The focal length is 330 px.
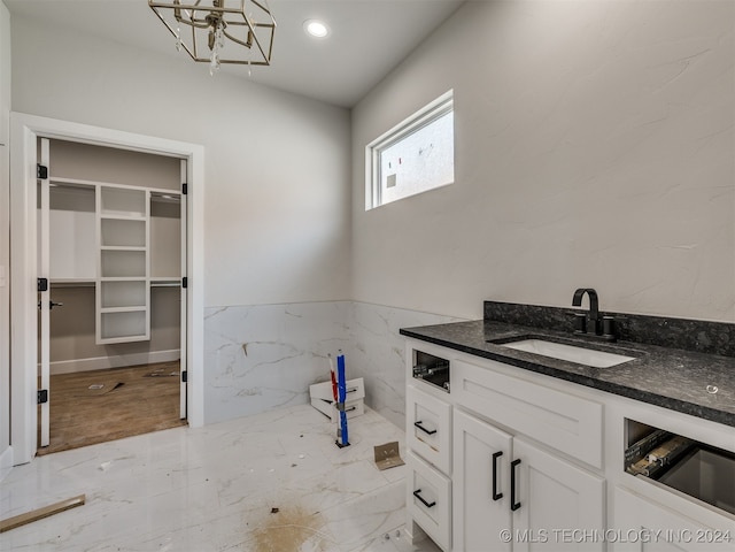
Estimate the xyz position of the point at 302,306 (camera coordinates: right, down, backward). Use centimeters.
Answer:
(-61, 28, -310)

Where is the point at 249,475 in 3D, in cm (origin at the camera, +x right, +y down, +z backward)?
(-71, 121, -201)

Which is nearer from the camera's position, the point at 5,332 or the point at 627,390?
the point at 627,390

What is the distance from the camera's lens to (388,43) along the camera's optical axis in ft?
7.81

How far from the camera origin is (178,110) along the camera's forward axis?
260 centimetres

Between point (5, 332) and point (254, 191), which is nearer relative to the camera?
point (5, 332)

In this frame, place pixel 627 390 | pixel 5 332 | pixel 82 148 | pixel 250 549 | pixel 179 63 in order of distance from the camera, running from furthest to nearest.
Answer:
pixel 82 148 > pixel 179 63 > pixel 5 332 > pixel 250 549 > pixel 627 390

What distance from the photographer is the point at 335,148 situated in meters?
3.26

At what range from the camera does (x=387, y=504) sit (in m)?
1.77

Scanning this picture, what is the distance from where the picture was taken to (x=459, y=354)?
1.23 metres

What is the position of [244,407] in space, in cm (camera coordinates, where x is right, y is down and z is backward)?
(-105, 112, -283)

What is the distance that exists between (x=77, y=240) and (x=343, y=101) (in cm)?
343

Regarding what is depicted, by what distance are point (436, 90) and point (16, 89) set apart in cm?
274

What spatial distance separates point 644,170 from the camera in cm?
125

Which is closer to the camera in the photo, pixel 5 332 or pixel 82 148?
pixel 5 332

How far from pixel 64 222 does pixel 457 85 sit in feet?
14.4

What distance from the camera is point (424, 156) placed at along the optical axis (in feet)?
8.25

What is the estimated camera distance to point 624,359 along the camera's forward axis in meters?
1.13

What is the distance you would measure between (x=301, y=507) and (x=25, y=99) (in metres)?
3.05

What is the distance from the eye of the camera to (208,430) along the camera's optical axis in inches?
102

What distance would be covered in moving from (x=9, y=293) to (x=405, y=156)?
2.88 m

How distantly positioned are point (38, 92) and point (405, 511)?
133 inches

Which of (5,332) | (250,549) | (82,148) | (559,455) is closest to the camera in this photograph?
(559,455)
